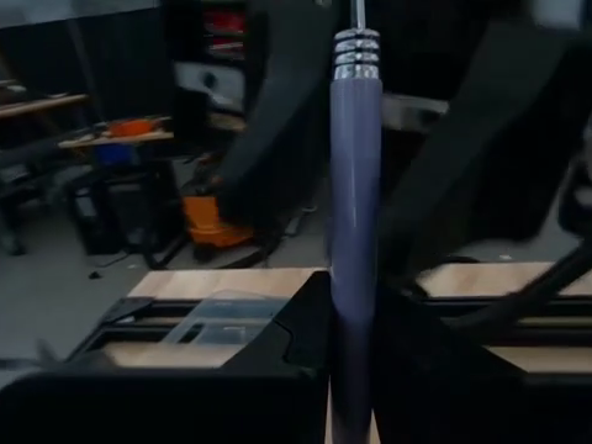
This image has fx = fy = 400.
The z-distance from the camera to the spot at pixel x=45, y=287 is 101.0 inches.
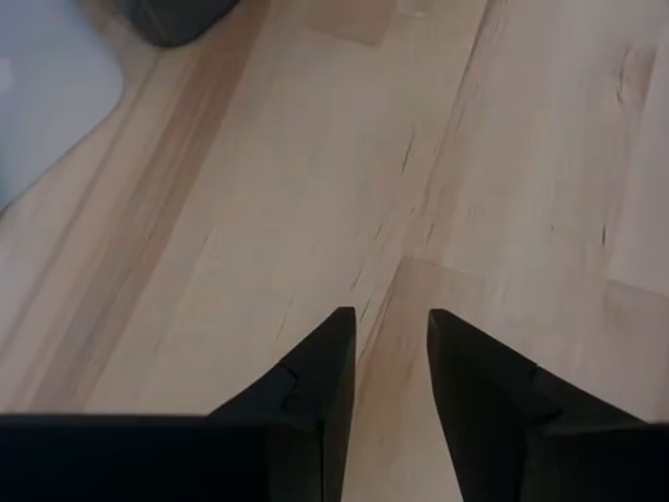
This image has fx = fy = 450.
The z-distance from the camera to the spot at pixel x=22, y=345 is 8.6 inches.
